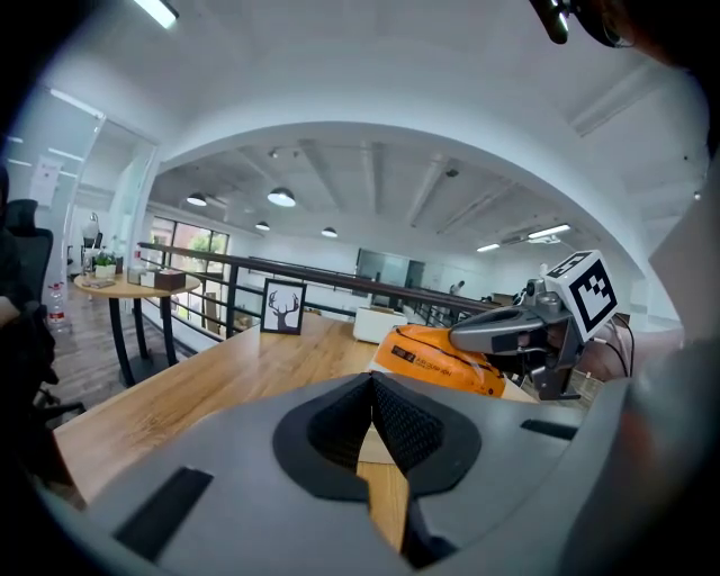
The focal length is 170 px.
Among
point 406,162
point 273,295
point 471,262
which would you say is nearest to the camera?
point 273,295

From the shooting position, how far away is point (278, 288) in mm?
569

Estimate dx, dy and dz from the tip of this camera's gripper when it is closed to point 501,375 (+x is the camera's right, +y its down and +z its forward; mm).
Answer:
(160, 54, 55)

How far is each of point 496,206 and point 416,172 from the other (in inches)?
86.81

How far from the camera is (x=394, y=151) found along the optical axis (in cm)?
281.1

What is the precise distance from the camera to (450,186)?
342.3 cm

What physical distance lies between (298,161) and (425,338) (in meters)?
4.68

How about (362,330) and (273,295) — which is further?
(362,330)

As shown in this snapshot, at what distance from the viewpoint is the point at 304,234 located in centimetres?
593.0

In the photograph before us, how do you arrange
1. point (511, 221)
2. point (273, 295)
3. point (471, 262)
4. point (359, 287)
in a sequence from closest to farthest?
point (273, 295)
point (359, 287)
point (511, 221)
point (471, 262)

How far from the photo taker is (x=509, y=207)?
324.7cm

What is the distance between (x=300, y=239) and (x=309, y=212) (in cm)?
108.1

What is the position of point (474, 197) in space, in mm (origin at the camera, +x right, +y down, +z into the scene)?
(2689, -2257, 3504)

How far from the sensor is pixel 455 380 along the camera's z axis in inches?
6.77

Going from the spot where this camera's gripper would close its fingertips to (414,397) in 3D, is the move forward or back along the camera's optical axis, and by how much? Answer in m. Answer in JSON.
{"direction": "back", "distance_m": 0.036}

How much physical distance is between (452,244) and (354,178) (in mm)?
4128

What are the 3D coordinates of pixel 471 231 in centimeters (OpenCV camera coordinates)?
(371.9, -200.6, 522.9)

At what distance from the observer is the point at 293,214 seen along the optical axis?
5881 mm

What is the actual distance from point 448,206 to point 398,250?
2.22 metres

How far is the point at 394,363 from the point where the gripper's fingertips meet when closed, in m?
0.10

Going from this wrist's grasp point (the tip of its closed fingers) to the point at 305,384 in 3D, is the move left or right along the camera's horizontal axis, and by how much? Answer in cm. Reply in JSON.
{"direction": "left", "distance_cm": 15.0}

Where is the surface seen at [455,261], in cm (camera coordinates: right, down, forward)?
(331.1, -99.7, 583.7)

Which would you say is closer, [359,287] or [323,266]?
[359,287]

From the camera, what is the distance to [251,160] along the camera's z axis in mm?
2919

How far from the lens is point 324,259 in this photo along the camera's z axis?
598.8 centimetres

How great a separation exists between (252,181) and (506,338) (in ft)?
20.05

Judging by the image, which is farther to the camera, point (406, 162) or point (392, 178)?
point (392, 178)
